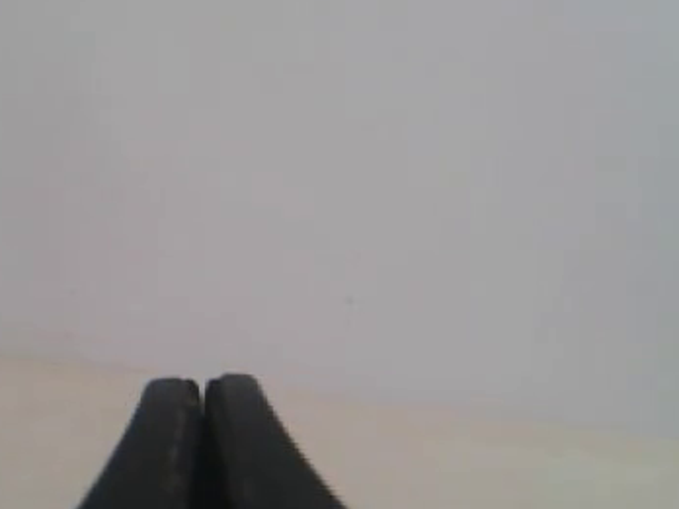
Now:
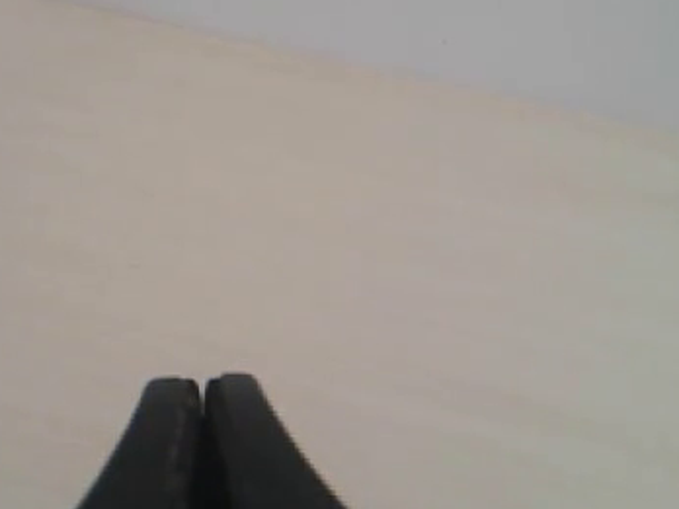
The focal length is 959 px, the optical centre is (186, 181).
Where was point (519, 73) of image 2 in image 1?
[457, 383]
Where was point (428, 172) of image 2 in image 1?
[383, 498]
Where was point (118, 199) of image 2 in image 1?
out of view
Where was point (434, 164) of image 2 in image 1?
[388, 489]
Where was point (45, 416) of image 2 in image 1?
out of view
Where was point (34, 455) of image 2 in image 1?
out of view
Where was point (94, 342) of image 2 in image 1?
out of view
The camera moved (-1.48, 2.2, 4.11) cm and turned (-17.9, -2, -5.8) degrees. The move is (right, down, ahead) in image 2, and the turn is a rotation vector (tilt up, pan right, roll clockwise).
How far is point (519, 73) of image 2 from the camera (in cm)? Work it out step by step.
Match in image 1: (457, 383)
Lens distortion: small
Without the rotation = (457, 383) rotated by (17.9, 2, 5.8) degrees = (481, 109)
Shift in x = 481 - 519 = -38 px
Pixels from centre = 481 - 186 = 295 px
Depth = (focal length * move right - pixels from centre * move ahead) / shift = (959 * (-1.48) - 295 * 4.11) / (-38) = (-1419.32 - 1212.45) / (-38) = -2631.77 / (-38) = 69.3 cm
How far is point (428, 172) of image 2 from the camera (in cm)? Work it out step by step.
Match in image 1: (383, 498)
Lens distortion: small
Without the rotation = (383, 498) rotated by (17.9, 2, 5.8) degrees = (390, 208)
Shift in x = 390 - 428 = -38 px
Pixels from centre = 390 - 186 = 204 px
Depth = (focal length * move right - pixels from centre * move ahead) / shift = (959 * (-1.48) - 204 * 4.11) / (-38) = (-1419.32 - 838.44) / (-38) = -2257.76 / (-38) = 59.4 cm
